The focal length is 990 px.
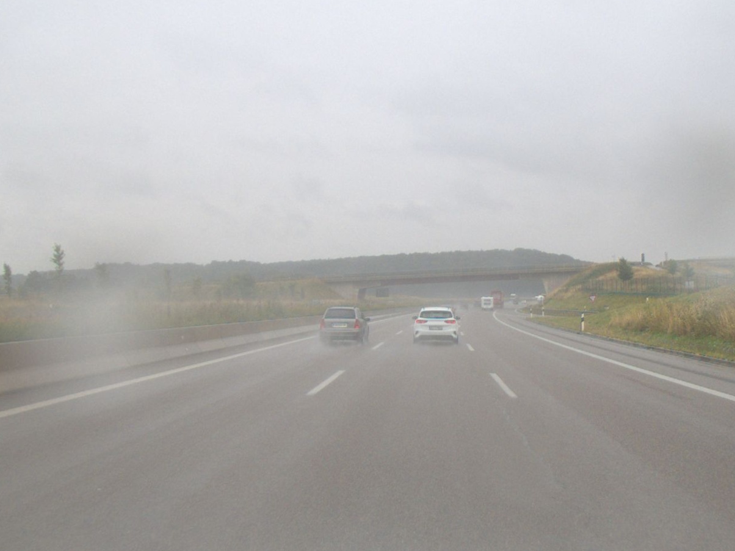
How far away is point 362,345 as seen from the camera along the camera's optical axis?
36.0 m

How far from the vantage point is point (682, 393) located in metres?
17.4

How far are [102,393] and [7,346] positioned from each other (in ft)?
5.58

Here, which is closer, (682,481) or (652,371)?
(682,481)

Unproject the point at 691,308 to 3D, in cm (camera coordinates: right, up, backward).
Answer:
(1468, -142, -4360)

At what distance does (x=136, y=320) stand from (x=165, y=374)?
429cm

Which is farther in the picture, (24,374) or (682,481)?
(24,374)

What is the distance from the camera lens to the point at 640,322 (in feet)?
182

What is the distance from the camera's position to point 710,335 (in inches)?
1542

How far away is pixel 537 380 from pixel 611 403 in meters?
4.72

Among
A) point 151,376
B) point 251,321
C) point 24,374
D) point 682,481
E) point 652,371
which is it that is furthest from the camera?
point 251,321

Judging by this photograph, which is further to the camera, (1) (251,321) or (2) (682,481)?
(1) (251,321)

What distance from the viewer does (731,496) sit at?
789cm

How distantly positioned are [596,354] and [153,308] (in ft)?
45.3

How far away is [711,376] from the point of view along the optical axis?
21797 millimetres

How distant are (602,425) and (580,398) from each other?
3419 mm

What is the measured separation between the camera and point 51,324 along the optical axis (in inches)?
805

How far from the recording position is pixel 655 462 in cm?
946

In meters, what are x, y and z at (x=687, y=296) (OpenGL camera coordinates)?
(17.97, -1.09, -54.22)

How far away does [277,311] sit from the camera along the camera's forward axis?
4797 cm

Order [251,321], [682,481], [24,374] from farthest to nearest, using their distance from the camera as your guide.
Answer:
[251,321]
[24,374]
[682,481]

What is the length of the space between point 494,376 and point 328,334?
15137 millimetres

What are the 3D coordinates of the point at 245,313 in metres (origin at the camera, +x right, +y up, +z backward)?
(-4.92, -1.48, -40.50)
